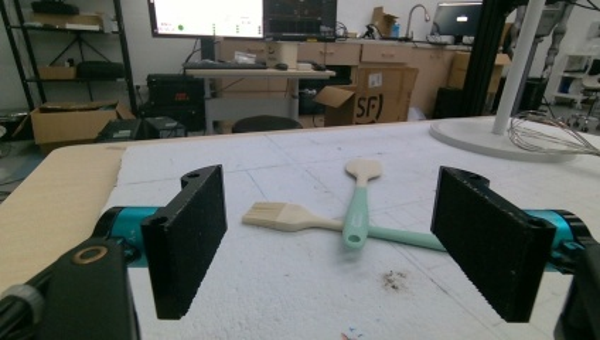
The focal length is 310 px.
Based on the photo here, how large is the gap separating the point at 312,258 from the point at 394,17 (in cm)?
355.9

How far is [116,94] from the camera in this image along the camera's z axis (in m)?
2.675

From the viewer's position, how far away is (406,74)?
1.967 meters

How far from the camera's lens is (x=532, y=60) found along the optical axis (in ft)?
9.921

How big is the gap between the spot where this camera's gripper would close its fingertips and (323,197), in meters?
0.181

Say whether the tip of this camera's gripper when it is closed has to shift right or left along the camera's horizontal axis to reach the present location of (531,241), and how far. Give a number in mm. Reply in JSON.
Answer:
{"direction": "right", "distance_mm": 39}

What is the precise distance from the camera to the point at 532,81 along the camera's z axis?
10.697 ft

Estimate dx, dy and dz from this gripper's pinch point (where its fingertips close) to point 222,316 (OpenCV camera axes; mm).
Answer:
(-51, 71, 49)

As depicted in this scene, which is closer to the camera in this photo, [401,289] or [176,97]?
[401,289]

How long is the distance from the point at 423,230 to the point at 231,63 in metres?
1.819

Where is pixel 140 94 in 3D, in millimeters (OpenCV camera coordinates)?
(-1440, -680, 2761)

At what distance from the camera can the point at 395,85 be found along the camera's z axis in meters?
1.947

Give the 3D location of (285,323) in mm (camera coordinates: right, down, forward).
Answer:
(-8, 81, 160)

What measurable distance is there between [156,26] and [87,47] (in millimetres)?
1541

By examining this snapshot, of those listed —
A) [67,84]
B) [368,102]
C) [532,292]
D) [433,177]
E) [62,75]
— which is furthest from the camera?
[67,84]

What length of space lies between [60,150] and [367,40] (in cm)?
289.5

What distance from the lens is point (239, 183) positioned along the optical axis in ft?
1.040

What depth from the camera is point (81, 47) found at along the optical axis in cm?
255.8

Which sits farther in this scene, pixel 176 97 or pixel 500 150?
pixel 176 97

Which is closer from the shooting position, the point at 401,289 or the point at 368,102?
the point at 401,289

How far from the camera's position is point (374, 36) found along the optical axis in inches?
120.47

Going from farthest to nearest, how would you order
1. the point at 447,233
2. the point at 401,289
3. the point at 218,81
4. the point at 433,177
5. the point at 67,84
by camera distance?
1. the point at 67,84
2. the point at 218,81
3. the point at 433,177
4. the point at 401,289
5. the point at 447,233

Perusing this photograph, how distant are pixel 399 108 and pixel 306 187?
74.43 inches

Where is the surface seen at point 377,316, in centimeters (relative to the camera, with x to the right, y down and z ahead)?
(4.2, 8.0, 16.6)

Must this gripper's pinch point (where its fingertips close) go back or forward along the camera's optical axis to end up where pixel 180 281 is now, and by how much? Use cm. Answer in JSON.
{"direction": "back", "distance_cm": 4.4}

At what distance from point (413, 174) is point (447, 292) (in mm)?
186

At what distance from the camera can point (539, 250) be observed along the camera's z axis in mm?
64
